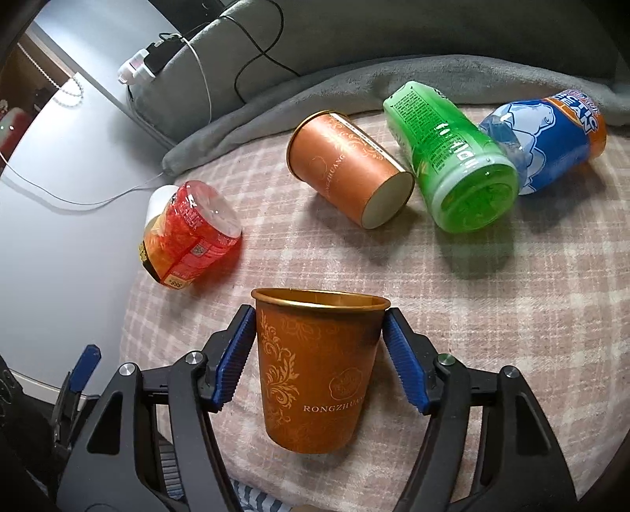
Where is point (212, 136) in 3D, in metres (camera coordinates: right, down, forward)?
(-0.171, -0.186, 0.344)

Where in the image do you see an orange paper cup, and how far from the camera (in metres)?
(319, 370), 0.088 metres

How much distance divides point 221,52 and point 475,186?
1.129 ft

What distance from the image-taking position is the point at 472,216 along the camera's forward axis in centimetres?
12.6

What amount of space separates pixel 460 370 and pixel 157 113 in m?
0.558

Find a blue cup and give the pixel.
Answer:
[543,138]

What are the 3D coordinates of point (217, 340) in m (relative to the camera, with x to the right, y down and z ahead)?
(-0.040, 0.037, 0.088)

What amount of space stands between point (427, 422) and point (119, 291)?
55.2cm

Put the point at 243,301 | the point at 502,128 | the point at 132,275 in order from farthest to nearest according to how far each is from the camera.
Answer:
the point at 132,275, the point at 243,301, the point at 502,128

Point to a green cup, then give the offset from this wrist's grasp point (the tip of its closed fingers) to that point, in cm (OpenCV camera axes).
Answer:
(453, 158), offset (7.2, -8.5, -2.2)

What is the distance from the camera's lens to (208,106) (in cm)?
33.5

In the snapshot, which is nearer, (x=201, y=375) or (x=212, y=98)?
(x=201, y=375)

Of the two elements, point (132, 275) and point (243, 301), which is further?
point (132, 275)

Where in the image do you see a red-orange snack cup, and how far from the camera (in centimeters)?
(189, 232), 19.3 centimeters

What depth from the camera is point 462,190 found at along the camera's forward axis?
0.106 m

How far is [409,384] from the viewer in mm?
75

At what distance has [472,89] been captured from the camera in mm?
164

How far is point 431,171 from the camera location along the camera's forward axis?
0.122 meters

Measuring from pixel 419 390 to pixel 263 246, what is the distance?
191 millimetres

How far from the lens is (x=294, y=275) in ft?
0.653

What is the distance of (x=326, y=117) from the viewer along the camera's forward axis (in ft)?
0.547
